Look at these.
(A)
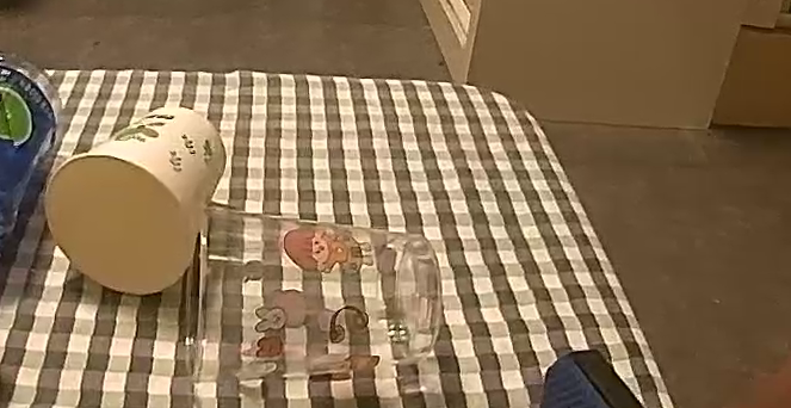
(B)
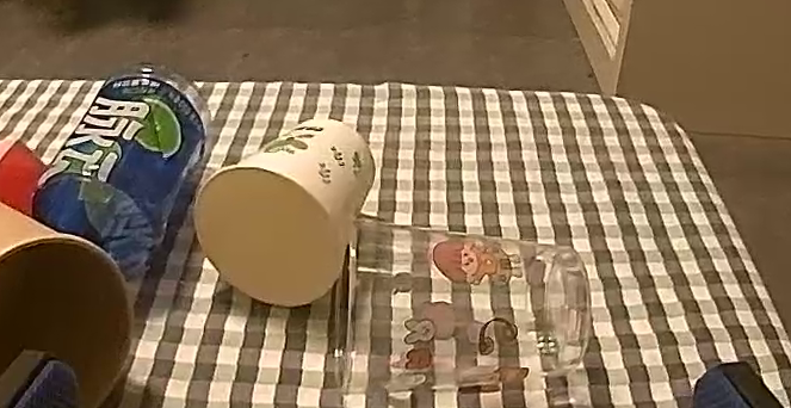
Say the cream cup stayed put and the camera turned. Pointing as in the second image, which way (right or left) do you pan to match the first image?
right
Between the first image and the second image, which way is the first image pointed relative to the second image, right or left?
right
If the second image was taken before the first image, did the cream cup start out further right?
yes
